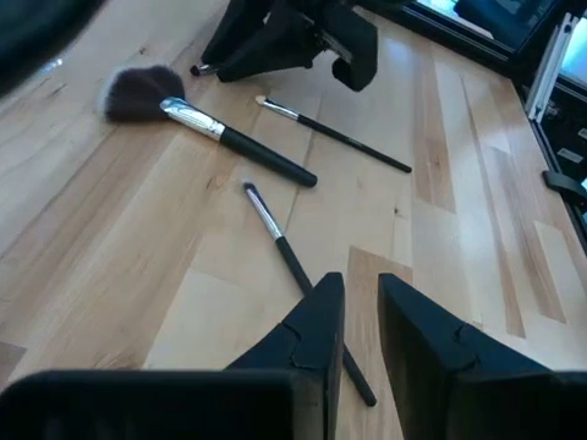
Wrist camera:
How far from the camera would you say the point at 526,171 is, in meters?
0.409 m.
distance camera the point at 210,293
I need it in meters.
0.207 m.
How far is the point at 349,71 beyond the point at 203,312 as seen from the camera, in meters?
0.111 m.
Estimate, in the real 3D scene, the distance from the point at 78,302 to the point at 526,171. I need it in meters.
0.424 m.
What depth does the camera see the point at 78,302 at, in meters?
0.185 m.
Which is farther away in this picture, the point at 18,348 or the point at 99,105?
The point at 99,105.
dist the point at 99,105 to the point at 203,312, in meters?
0.160 m.
